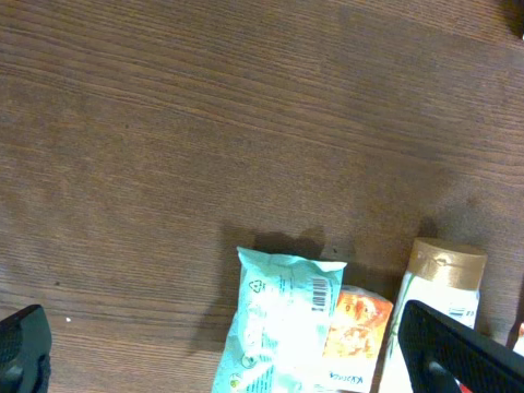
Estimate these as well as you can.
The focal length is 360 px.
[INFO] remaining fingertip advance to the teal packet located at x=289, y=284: 12.5 centimeters
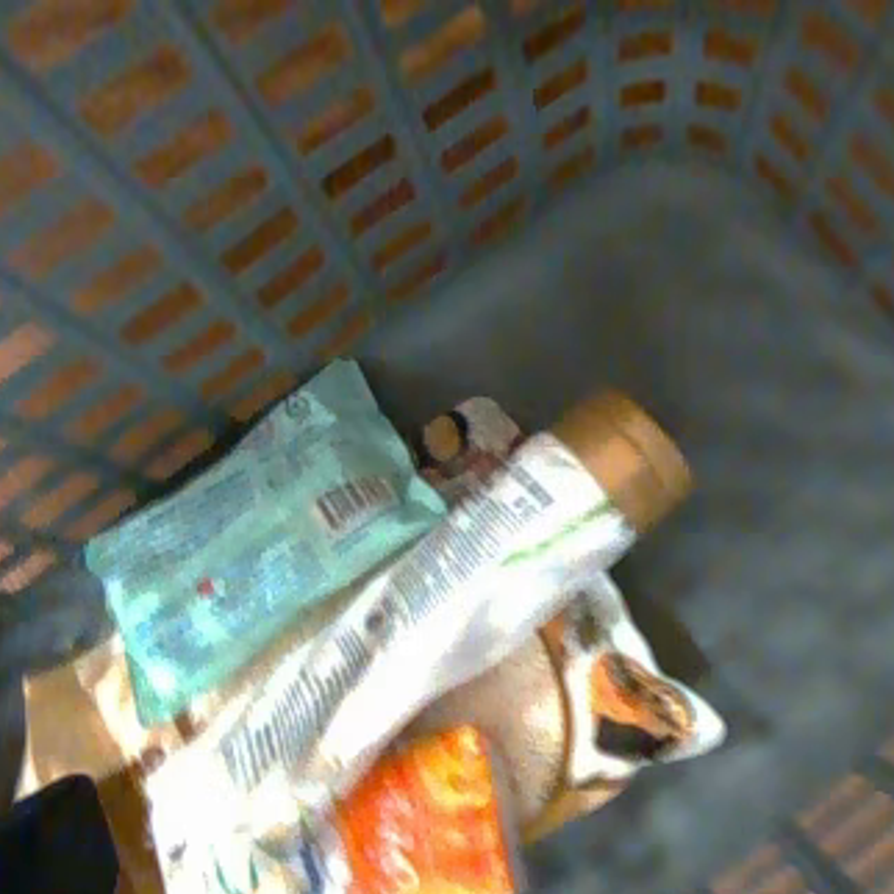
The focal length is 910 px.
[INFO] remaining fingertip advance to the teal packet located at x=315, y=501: 20.2 centimeters
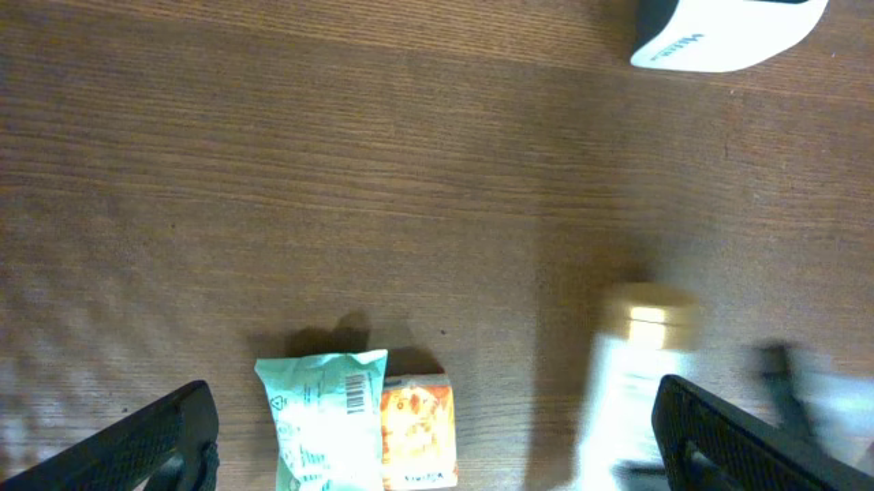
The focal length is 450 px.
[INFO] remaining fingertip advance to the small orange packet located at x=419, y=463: 12.9 centimeters
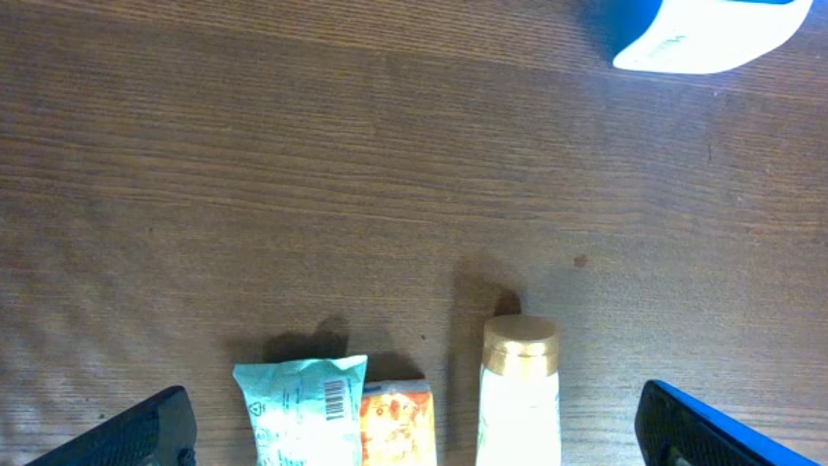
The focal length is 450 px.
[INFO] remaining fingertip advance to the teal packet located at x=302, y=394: 13.4 centimeters
